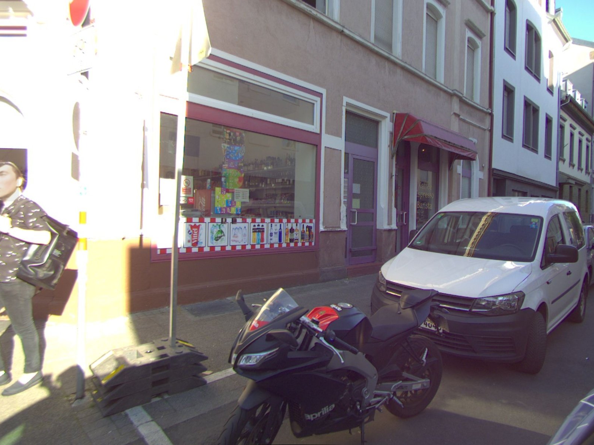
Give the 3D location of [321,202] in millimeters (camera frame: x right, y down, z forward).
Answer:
(491, -390, 7339)

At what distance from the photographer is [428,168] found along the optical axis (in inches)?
428

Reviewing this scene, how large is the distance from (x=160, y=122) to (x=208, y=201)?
4.47 ft

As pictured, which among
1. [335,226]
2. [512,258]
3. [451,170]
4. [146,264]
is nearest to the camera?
[512,258]

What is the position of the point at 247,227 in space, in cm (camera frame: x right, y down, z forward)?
(-84, 9, 623)

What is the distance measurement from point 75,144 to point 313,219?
4234mm

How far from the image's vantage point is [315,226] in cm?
733

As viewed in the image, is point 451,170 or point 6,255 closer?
point 6,255

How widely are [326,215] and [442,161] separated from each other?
5671 millimetres

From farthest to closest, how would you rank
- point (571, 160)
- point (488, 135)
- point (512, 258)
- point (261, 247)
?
point (571, 160) → point (488, 135) → point (261, 247) → point (512, 258)

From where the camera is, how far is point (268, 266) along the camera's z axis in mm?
6477

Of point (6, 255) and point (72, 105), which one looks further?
point (72, 105)

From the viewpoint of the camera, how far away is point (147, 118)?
16.4ft

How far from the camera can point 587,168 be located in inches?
1026

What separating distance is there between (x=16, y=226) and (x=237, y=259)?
3459mm

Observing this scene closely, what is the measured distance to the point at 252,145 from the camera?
988 cm

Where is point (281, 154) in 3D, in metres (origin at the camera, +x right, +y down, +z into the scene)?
(-0.37, -1.59, 9.00)

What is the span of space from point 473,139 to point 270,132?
23.1 ft

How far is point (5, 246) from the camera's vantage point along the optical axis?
286 cm

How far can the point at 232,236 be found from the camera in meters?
6.05

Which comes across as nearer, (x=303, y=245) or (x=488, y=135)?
(x=303, y=245)

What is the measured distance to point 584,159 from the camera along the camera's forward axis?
25.5 meters

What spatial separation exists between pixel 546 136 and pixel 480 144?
27.5 feet
